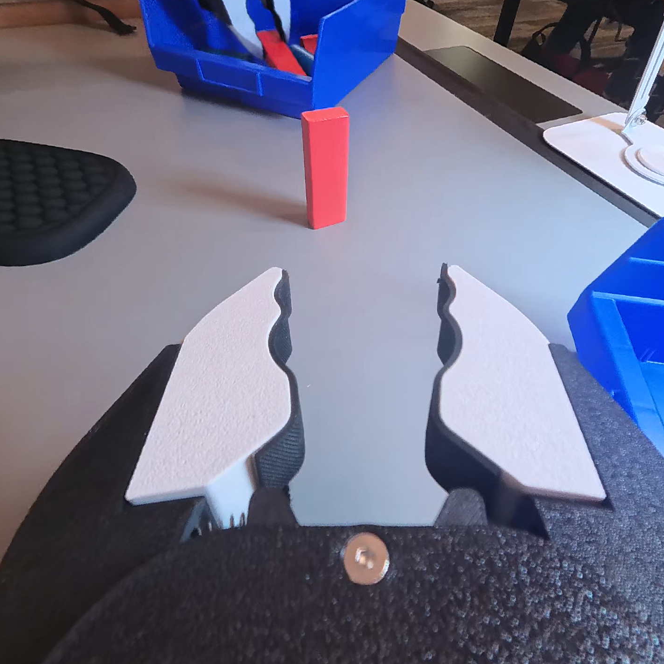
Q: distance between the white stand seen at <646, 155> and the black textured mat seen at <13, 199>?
They're about 57.9 centimetres apart.
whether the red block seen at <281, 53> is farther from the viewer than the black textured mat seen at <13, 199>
Yes
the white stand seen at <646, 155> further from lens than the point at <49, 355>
Yes
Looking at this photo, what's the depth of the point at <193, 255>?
The camera is 29.2 centimetres from the point at <193, 255>.
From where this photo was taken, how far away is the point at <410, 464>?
About 20.4 centimetres.
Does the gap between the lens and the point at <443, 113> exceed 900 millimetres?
No
